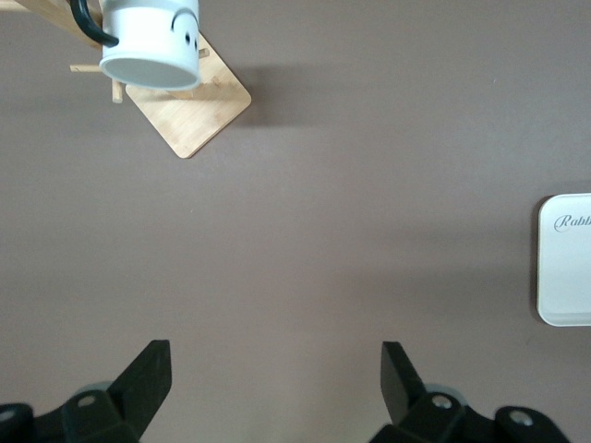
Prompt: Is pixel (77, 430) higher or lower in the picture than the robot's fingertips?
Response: lower

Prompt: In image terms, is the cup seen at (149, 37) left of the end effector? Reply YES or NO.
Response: YES

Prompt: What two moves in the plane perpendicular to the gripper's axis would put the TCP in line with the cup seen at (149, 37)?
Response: 12.3 cm to the left and 21.6 cm up

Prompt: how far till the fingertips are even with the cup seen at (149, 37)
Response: 17.2 cm

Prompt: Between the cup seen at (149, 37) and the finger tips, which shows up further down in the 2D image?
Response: the finger tips

